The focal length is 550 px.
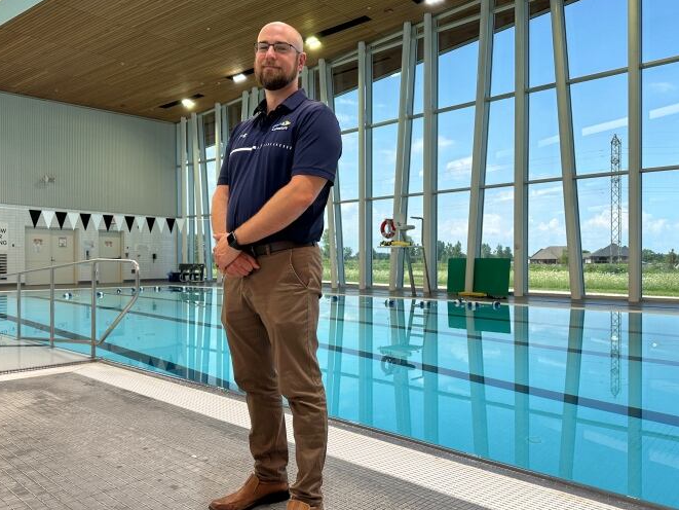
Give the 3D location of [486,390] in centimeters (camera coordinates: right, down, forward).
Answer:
(99, 91, 367)

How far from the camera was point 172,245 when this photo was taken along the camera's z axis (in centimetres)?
2044

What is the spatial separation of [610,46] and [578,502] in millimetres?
10702

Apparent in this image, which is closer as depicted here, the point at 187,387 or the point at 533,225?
the point at 187,387

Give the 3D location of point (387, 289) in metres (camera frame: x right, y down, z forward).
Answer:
(1.18, 0.84, 13.29)

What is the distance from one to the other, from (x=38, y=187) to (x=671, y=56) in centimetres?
1693

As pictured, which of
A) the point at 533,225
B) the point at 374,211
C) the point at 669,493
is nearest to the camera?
the point at 669,493

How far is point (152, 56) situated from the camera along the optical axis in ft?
45.1

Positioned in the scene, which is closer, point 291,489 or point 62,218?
point 291,489

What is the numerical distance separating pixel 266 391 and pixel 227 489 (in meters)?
0.37

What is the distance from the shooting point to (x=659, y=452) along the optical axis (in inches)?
94.9

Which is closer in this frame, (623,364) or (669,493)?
(669,493)

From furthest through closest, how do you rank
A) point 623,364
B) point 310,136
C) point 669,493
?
point 623,364, point 669,493, point 310,136

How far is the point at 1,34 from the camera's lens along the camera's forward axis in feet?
40.3

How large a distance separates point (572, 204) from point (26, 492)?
10130 millimetres

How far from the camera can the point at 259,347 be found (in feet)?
5.57

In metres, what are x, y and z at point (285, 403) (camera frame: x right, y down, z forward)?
(-0.32, 0.88, 3.25)

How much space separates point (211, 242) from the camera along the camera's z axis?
754 inches

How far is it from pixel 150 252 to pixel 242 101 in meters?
6.54

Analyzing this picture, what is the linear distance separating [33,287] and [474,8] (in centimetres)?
1402

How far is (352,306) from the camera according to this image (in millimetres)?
9417

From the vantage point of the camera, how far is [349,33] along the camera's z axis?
502 inches

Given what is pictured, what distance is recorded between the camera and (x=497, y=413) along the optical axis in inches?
122
